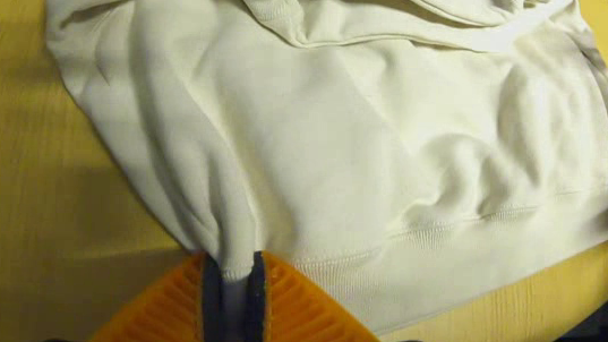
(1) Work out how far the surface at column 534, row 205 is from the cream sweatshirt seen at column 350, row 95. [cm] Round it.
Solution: ~12 centimetres
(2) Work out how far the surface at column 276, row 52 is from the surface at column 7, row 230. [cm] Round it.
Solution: ~16 centimetres
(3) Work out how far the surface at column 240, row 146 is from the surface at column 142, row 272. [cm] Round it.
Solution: ~7 centimetres
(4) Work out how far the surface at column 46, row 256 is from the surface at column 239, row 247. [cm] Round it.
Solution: ~8 centimetres
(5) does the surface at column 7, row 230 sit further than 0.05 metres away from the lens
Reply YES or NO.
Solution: YES
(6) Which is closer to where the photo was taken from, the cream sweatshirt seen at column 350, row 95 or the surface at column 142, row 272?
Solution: the surface at column 142, row 272
